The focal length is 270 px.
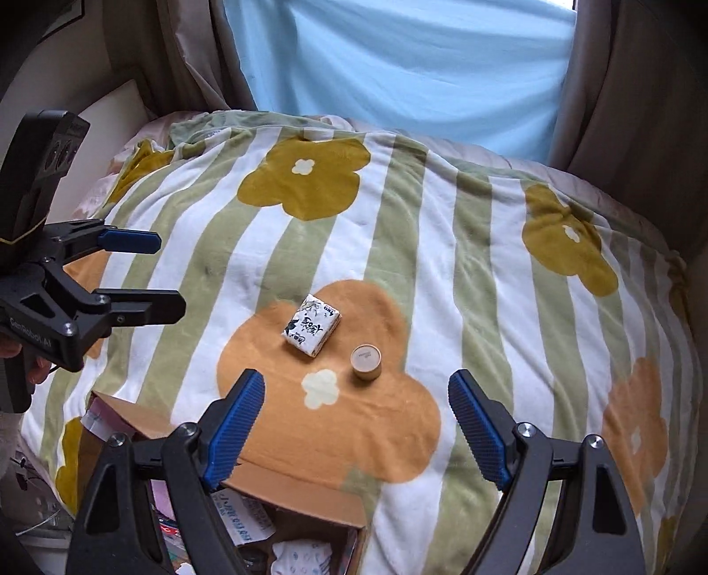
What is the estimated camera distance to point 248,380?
10.2 centimetres

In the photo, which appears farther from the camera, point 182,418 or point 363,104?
point 363,104

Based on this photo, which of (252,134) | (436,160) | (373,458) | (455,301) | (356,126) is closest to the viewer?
(373,458)

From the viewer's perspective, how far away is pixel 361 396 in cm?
28.6

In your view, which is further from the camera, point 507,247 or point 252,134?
point 252,134

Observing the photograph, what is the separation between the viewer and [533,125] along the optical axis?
1.980 feet

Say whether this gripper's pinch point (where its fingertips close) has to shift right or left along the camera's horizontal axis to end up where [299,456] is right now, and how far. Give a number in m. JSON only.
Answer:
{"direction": "left", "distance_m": 0.060}

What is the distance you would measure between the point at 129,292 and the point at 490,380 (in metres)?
0.337

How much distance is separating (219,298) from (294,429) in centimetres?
21.5

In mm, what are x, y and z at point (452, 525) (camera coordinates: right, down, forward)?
(100, 231, 196)

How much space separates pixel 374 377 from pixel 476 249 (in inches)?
10.81

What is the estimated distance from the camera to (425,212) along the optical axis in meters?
0.439

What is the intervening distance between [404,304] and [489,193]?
32.5cm

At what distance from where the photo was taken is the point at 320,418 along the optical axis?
0.895 ft

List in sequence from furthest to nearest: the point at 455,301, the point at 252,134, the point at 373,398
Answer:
1. the point at 252,134
2. the point at 455,301
3. the point at 373,398

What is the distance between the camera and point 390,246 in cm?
39.6

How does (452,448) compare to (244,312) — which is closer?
(452,448)

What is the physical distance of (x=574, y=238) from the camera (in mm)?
399

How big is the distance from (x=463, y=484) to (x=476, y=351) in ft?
0.522

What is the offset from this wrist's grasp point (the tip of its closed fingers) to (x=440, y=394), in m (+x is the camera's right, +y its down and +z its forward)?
(0.094, 0.066, 0.152)

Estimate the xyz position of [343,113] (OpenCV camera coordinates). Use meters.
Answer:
(-0.042, -0.655, 0.778)

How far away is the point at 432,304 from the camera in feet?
1.134

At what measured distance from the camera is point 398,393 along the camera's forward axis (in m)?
0.287

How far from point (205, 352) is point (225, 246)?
16.7cm

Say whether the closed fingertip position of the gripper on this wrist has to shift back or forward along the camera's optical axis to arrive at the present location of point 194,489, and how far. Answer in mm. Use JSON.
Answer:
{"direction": "back", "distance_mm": 80}

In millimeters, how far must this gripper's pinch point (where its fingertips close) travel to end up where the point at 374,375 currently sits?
172

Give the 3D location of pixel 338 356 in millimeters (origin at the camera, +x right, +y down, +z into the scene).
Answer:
(-20, 65, 320)
